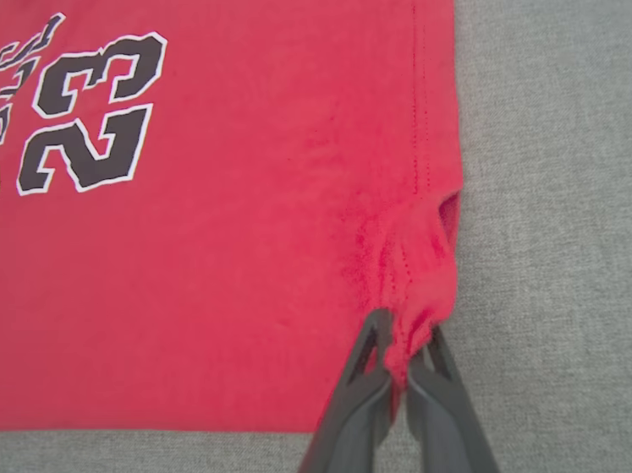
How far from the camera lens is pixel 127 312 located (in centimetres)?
16.8

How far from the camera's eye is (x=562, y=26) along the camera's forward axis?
0.485ft

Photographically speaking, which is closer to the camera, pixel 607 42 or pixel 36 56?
pixel 607 42

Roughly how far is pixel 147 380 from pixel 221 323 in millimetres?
34

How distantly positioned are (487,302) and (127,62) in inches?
8.08

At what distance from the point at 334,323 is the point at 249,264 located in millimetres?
41

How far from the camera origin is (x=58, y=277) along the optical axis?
0.188 m

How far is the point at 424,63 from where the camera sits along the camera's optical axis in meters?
0.161

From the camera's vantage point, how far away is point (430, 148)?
145 millimetres

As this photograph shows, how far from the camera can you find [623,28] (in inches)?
5.46

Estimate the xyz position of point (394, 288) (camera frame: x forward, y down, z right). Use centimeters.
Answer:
(12.2, 1.5, 2.3)

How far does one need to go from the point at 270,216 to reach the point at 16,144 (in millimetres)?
155

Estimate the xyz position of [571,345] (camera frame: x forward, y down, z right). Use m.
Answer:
(0.107, 0.031, 0.073)

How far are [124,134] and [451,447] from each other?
0.644ft

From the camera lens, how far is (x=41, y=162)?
0.223m

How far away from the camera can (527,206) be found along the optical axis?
12.7cm

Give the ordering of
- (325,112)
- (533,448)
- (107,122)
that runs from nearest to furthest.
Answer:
(533,448) < (325,112) < (107,122)

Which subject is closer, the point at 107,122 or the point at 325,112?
the point at 325,112

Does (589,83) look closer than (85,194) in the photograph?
Yes

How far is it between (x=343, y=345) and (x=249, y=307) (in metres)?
0.038

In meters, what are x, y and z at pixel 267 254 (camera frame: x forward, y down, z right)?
(0.153, 0.007, -0.017)

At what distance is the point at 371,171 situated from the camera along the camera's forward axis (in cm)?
15.0

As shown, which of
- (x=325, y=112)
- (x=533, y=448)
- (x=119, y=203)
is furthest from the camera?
(x=119, y=203)
